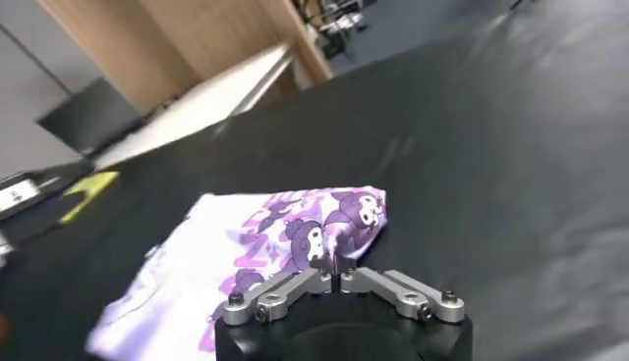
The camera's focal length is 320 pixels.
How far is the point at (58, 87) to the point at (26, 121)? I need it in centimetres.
43 centimeters.
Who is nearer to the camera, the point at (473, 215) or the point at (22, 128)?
The point at (473, 215).
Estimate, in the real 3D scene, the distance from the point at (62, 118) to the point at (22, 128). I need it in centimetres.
224 centimeters.
